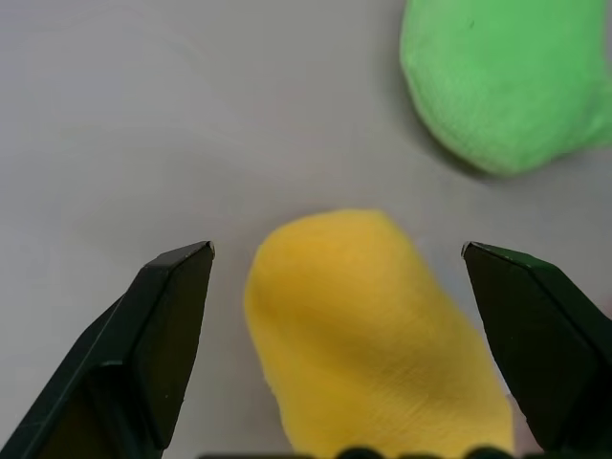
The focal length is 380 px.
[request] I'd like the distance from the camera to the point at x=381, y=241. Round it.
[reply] The range from the camera to the point at x=381, y=241 is 0.12 metres.
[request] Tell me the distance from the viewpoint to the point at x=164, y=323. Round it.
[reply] The distance from the camera to the point at x=164, y=323 is 0.07 metres.
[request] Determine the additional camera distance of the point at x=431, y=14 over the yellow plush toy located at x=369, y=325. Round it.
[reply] From the viewpoint, the point at x=431, y=14 is farther than the yellow plush toy located at x=369, y=325 by approximately 0.04 metres.
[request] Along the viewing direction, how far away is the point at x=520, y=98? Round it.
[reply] The point at x=520, y=98 is at a depth of 0.13 metres.
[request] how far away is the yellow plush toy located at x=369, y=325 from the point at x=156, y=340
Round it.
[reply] Going straight from the point at x=156, y=340 to the yellow plush toy located at x=369, y=325 covers 0.06 metres.
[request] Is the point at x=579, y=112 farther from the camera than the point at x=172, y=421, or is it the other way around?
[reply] In this photo, of the point at x=579, y=112 and the point at x=172, y=421, the more distant one is the point at x=579, y=112.
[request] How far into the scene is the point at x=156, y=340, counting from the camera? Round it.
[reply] The distance from the camera to the point at x=156, y=340 is 0.07 metres.
